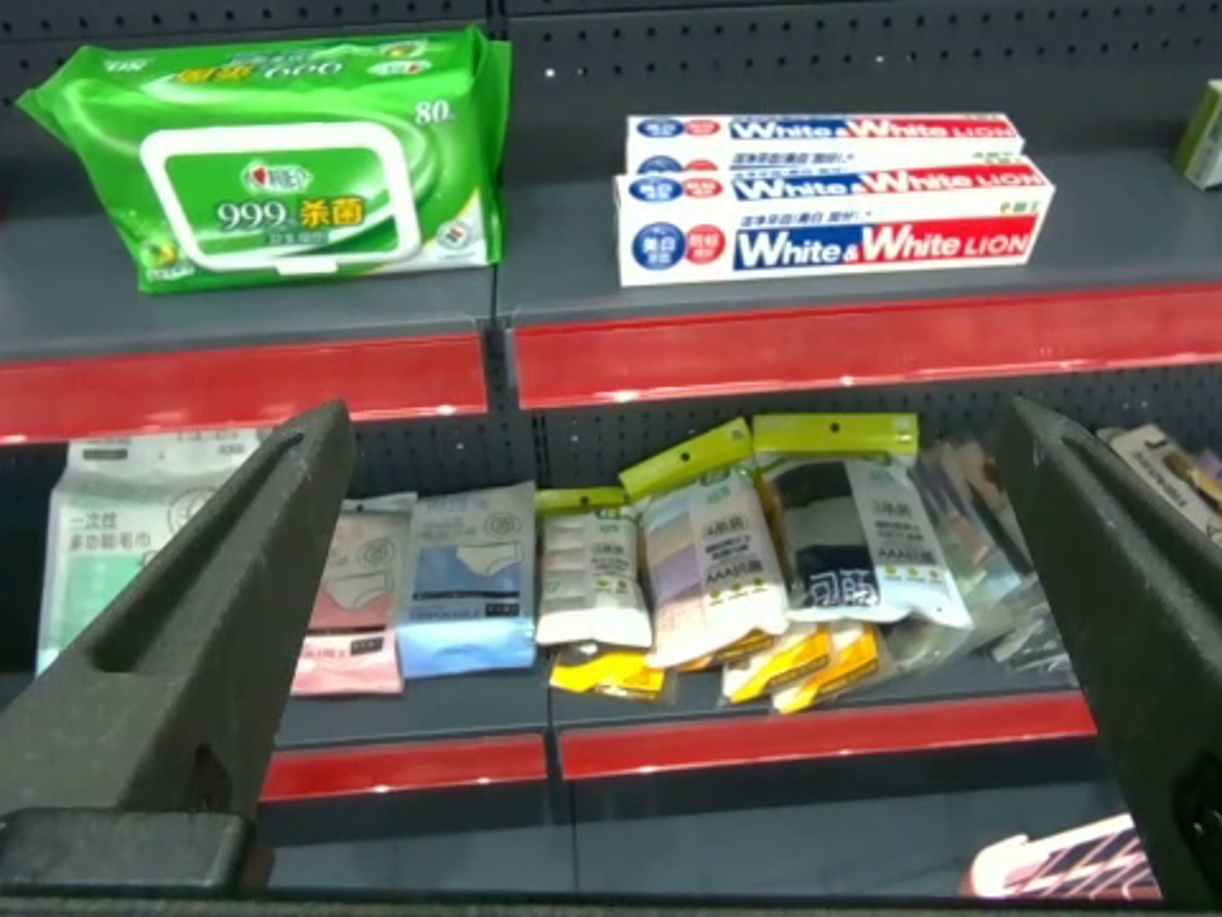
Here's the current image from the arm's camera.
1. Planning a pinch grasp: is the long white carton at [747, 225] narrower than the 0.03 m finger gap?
no
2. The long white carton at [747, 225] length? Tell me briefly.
Around 0.199 m, longest side.
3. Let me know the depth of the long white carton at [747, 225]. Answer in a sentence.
The camera is 0.385 m from the long white carton at [747, 225].
